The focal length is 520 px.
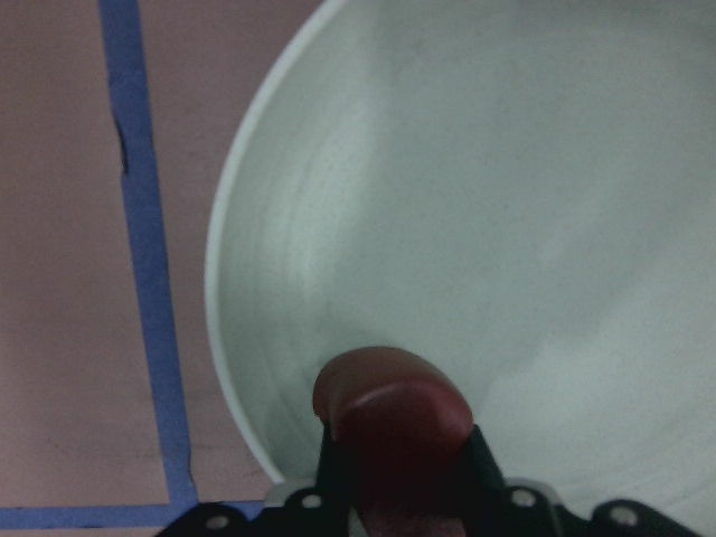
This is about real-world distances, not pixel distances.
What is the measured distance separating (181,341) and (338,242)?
60mm

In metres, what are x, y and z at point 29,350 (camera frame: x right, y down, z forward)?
(-0.103, 0.026, 0.160)

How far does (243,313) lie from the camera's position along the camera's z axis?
13.9 centimetres

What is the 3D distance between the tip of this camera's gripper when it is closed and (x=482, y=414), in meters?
0.03

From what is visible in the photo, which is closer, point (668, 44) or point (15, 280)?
point (668, 44)

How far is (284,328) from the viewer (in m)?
0.15

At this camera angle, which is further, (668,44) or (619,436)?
(619,436)

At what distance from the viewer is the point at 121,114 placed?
5.40 inches

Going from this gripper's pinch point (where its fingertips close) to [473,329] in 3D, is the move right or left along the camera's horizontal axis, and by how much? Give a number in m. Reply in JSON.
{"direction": "right", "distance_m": 0.022}

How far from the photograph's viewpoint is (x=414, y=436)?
0.13 metres

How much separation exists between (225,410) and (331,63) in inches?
4.48

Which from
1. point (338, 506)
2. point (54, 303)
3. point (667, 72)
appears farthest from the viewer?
point (54, 303)

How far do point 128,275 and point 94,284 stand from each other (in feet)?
0.04

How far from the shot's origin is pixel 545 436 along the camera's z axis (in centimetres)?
17.4

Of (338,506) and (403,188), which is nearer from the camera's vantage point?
(338,506)

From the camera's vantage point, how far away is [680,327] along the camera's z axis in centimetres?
16.2

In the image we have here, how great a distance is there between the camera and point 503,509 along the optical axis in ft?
0.36

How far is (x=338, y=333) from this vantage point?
0.16 m

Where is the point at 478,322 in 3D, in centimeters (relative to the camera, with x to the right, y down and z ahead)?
(3.5, 1.7, 15.9)

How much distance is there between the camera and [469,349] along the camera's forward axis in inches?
6.37

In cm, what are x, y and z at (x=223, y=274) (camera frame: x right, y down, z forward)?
(-3.5, 0.2, 13.1)

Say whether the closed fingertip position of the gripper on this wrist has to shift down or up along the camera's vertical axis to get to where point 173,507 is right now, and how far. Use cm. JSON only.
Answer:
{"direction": "down", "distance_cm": 2.7}

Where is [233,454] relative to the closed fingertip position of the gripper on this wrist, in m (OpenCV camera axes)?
(-0.056, 0.005, 0.016)

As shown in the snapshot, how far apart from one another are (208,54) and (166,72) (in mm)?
12

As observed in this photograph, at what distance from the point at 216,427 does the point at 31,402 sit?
0.06 metres

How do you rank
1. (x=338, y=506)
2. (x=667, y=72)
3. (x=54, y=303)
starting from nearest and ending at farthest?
1. (x=338, y=506)
2. (x=667, y=72)
3. (x=54, y=303)

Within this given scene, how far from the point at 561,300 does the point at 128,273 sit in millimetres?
130
